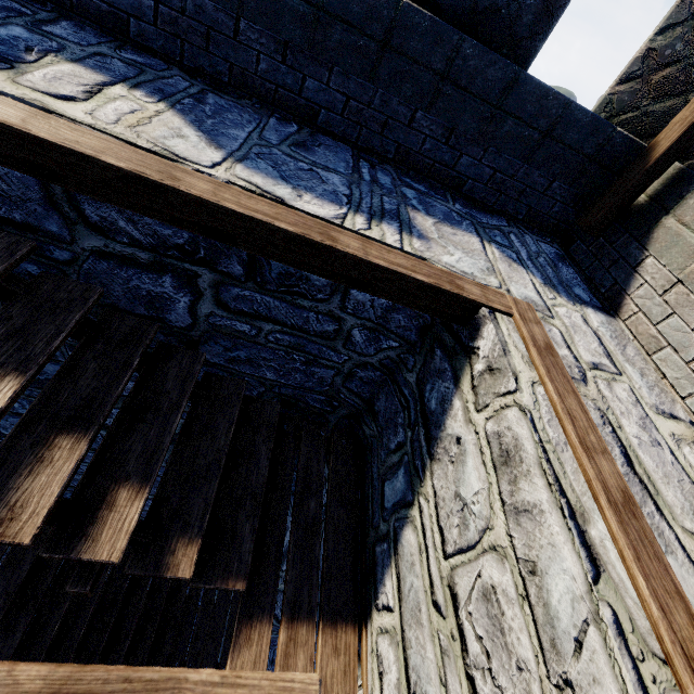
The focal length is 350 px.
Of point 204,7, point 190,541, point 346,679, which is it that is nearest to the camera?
point 190,541

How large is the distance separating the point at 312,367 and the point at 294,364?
16 cm

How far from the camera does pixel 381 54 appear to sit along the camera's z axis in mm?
2664

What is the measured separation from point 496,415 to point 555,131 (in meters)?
2.72

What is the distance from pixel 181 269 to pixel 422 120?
2348mm

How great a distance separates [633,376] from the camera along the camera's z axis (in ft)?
7.64

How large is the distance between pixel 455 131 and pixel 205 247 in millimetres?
2372

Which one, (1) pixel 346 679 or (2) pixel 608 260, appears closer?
(1) pixel 346 679

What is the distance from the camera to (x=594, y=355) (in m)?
2.31

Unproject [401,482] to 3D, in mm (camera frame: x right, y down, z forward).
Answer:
(397, 979, 2518)

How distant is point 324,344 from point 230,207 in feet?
4.59

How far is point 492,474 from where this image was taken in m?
1.72

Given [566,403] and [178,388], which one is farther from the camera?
[178,388]

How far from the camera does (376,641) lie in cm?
225

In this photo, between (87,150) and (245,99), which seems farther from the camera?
(245,99)

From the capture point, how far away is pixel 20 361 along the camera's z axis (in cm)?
173

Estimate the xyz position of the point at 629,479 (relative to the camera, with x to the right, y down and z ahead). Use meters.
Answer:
(1.30, 0.61, 1.60)

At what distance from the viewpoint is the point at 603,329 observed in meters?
2.67

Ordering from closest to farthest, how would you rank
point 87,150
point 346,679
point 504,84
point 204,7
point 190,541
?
point 87,150 → point 190,541 → point 346,679 → point 204,7 → point 504,84

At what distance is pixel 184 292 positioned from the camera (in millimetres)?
2531

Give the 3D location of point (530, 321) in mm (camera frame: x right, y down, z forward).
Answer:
(1158, -161, 2186)

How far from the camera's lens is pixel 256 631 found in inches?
85.3

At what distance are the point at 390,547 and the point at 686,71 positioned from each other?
460cm
